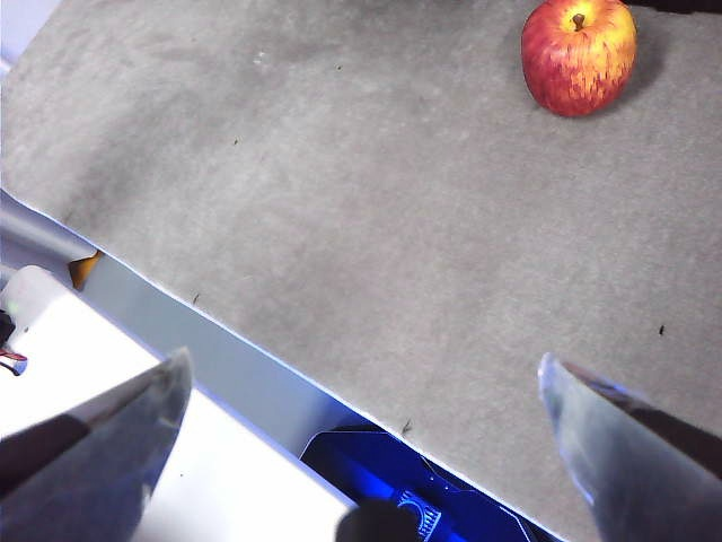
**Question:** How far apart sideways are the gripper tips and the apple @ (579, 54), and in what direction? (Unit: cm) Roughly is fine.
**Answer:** Right 13 centimetres

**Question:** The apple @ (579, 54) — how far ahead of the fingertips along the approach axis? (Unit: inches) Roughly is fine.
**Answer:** 9 inches

